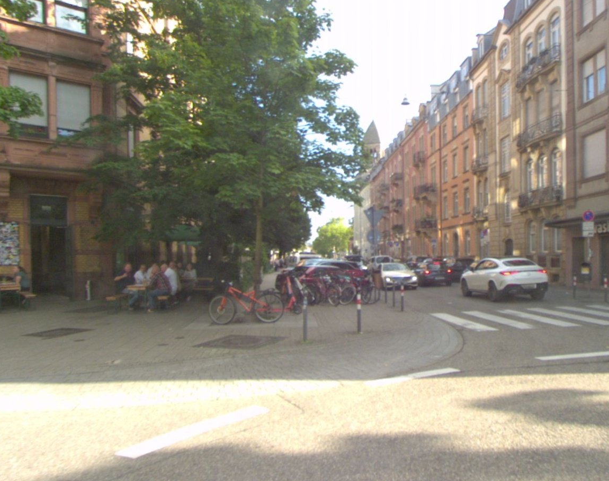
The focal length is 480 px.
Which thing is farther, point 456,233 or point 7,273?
point 456,233

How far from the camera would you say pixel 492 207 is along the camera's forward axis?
104 ft

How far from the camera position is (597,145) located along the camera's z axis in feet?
67.1

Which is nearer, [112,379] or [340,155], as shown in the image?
[112,379]

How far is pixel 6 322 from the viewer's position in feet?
45.2

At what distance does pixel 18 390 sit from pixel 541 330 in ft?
32.2

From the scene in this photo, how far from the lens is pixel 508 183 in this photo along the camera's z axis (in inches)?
1173

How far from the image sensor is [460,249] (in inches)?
1537

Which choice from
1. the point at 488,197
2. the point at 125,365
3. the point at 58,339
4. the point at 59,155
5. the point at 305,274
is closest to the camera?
the point at 125,365

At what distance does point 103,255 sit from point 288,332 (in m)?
10.2

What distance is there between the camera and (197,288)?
17903mm

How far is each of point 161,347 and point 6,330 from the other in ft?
17.0

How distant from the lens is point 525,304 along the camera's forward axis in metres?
15.7

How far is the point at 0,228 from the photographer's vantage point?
55.0 feet

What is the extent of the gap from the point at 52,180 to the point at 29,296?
3835 millimetres

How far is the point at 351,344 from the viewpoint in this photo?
9.25m

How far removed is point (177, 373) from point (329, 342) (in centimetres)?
313

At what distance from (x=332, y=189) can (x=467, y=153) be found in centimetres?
3024

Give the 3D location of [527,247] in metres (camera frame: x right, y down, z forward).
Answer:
(13.36, 0.45, 27.07)

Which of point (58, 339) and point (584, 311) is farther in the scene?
point (584, 311)

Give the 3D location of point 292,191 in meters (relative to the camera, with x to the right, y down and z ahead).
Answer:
(-0.15, -1.03, 10.53)

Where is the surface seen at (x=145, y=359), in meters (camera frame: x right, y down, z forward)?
(-2.62, 2.05, 8.56)

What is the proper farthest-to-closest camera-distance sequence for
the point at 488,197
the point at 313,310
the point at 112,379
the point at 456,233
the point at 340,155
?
the point at 456,233
the point at 488,197
the point at 313,310
the point at 340,155
the point at 112,379
